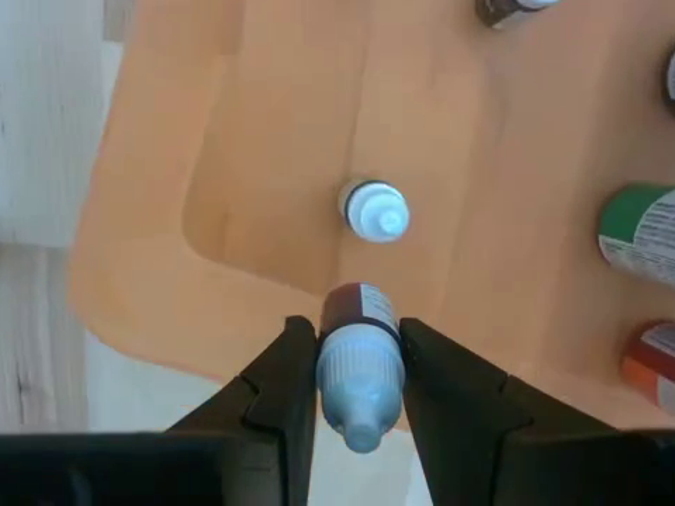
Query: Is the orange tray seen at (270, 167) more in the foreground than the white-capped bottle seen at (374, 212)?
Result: No
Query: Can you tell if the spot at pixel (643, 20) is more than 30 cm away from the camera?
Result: No
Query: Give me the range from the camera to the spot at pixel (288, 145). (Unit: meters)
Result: That's 0.162 m.
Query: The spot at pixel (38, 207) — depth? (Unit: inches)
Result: It's 6.2 in away.
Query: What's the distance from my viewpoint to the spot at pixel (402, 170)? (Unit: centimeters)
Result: Maybe 16.8 cm.
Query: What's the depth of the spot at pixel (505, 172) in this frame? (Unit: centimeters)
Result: It's 17.2 cm away.
